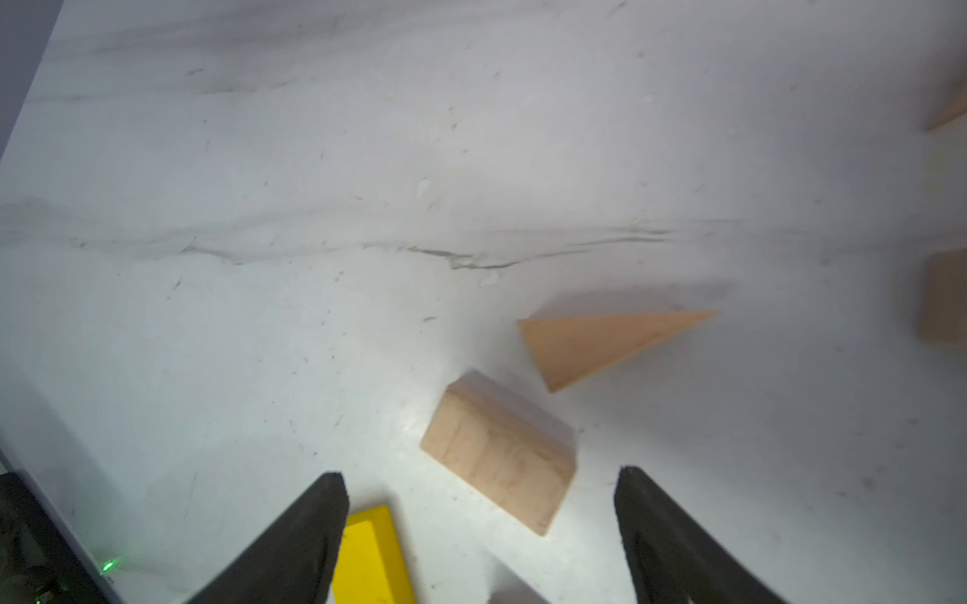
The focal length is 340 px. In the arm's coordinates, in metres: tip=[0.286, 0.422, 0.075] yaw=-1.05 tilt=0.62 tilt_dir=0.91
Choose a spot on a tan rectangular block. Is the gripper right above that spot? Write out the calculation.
Tan rectangular block: at (496, 452)
Where the gripper would land: (508, 443)
Offset right in the image ≈ -0.005 m
Offset up in the image ≈ -0.004 m
Image right, in the arm's axes = (cos(yaw), sin(yaw)) = (cos(-1.05), sin(-1.05)) = (0.498, -0.867)
Image up, in the arm's axes = (-sin(yaw), cos(yaw)) = (0.867, 0.498)
Move = offset right · image right + offset up · image up = -0.005 · (0.498, -0.867) + (-0.004) · (0.867, 0.498) = (-0.006, 0.002) m
Target = tip + move = (0.286, 0.422) + (-0.006, 0.002) = (0.280, 0.424) m
Distance to move = √((-0.006)² + 0.002²) = 0.006 m
Lined up (within 0.02 m)? 0.006 < 0.02, so yes
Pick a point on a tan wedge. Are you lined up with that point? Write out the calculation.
Tan wedge: at (601, 342)
Where the gripper would land: (508, 443)
Offset right in the image ≈ 0.036 m
Offset up in the image ≈ 0.038 m
Image right, in the arm's axes = (cos(yaw), sin(yaw)) = (cos(-1.05), sin(-1.05)) = (0.498, -0.867)
Image up, in the arm's axes = (-sin(yaw), cos(yaw)) = (0.867, 0.498)
Move = offset right · image right + offset up · image up = 0.036 · (0.498, -0.867) + 0.038 · (0.867, 0.498) = (0.051, -0.012) m
Target = tip + move = (0.286, 0.422) + (0.051, -0.012) = (0.337, 0.410) m
Distance to move = √(0.051² + (-0.012)²) = 0.052 m
Lined up (within 0.02 m)? 0.052 ≥ 0.02, so no
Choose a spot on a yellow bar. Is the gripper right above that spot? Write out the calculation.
Yellow bar: at (371, 560)
Where the gripper would land: (508, 443)
Offset right in the image ≈ -0.063 m
Offset up in the image ≈ -0.053 m
Image right, in the arm's axes = (cos(yaw), sin(yaw)) = (cos(-1.05), sin(-1.05)) = (0.498, -0.867)
Image up, in the arm's axes = (-sin(yaw), cos(yaw)) = (0.867, 0.498)
Move = offset right · image right + offset up · image up = -0.063 · (0.498, -0.867) + (-0.053) · (0.867, 0.498) = (-0.077, 0.028) m
Target = tip + move = (0.286, 0.422) + (-0.077, 0.028) = (0.209, 0.450) m
Distance to move = √((-0.077)² + 0.028²) = 0.082 m
Lined up (within 0.02 m)? 0.082 ≥ 0.02, so no
